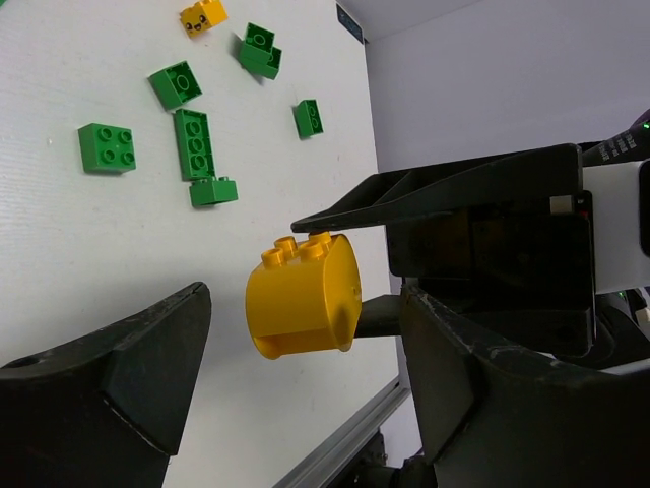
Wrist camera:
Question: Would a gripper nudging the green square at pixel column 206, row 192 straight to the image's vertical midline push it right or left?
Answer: right

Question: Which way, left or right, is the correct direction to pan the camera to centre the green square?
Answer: left

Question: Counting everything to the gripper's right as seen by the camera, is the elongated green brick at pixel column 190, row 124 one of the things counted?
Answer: no

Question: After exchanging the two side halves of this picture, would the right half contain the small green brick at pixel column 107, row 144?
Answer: yes

